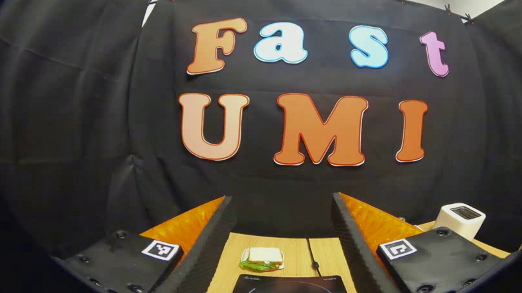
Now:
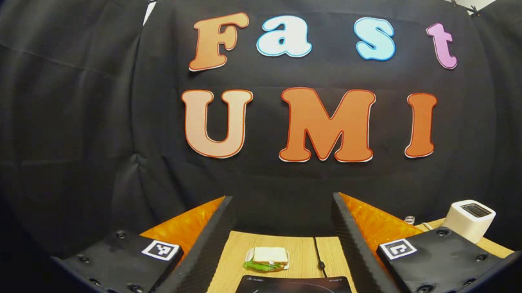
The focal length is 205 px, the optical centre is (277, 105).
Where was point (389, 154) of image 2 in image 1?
[380, 159]
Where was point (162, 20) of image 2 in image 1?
[161, 22]
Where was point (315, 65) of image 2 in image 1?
[310, 71]
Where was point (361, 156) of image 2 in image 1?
[353, 160]
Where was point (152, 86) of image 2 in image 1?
[150, 88]
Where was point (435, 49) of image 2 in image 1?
[427, 57]
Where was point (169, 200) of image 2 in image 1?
[165, 202]
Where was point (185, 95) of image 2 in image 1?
[182, 98]
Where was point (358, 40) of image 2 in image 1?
[353, 48]
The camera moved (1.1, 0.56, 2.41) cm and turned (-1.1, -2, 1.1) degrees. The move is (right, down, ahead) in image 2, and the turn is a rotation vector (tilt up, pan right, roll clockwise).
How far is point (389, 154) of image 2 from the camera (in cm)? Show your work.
Same point in image 1: (380, 159)
Lens distortion: too large to triangulate
Depth ~ 70.2 cm
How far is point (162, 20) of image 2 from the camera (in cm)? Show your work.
Same point in image 1: (161, 22)
Lens distortion: too large to triangulate
Depth ~ 92.9 cm
